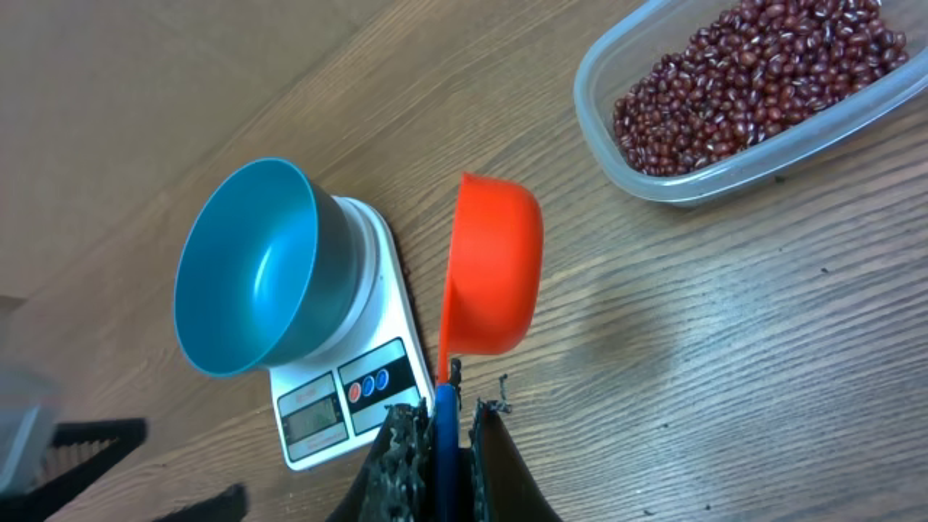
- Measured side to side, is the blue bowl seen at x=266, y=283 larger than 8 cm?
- Yes.
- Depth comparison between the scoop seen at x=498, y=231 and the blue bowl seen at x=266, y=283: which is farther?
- The blue bowl.
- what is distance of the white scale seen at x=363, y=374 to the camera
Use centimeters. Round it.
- 37 cm.
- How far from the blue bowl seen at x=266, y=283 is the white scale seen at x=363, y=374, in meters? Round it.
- 0.14 m.
